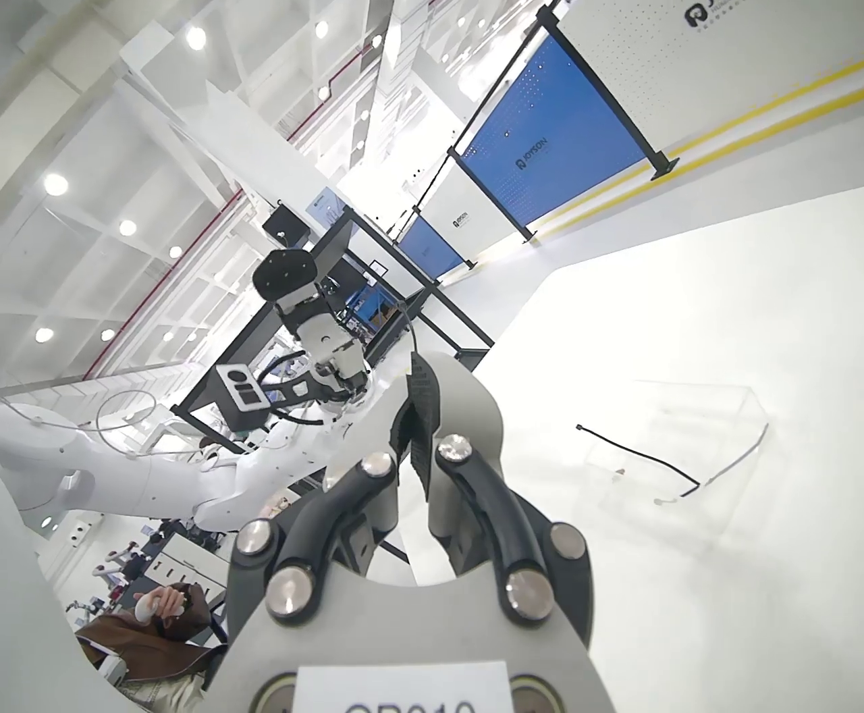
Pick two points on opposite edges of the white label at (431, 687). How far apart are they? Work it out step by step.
Actual span: about 3.1 cm
Opposite edges: (297, 687), (509, 687)
Apparent span = 509 - 297 = 212 px
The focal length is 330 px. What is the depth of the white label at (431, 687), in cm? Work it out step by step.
Distance = focal length * actual span / apparent span = 330 * 3.1 / 212 = 4.8 cm
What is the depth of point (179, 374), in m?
4.579
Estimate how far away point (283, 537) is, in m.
0.071
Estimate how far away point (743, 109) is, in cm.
137.6
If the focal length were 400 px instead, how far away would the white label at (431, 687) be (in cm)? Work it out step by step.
Distance = focal length * actual span / apparent span = 400 * 3.1 / 212 = 5.8 cm
